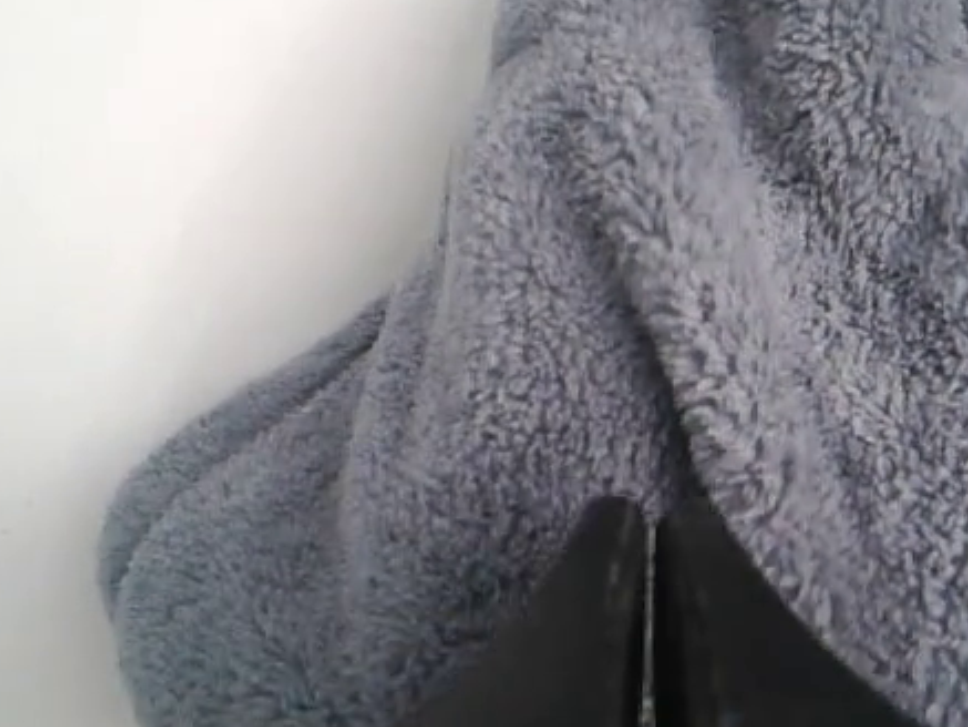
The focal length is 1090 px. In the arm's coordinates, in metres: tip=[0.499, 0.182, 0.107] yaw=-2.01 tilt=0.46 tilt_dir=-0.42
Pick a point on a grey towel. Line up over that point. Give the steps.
Grey towel: pixel (882, 160)
Going straight down, the gripper lands at: (635, 539)
Gap right in the image ≈ 0.032 m
Gap up in the image ≈ 0.060 m
Image right, in the arm's axes = (cos(yaw), sin(yaw)) = (cos(-2.01), sin(-2.01)) = (-0.425, -0.905)
Image up, in the arm's axes = (-sin(yaw), cos(yaw)) = (0.905, -0.425)
Move = gap right × image right + gap up × image up = 0.032 × (-0.425, -0.905) + 0.060 × (0.905, -0.425) = (0.041, -0.054) m
Target = tip + move = (0.499, 0.182) + (0.041, -0.054) = (0.540, 0.128) m
Distance to move = √(0.041² + (-0.054)²) = 0.068 m
Lined up before moving (within 0.02 m)? 0.068 ≥ 0.02, so no
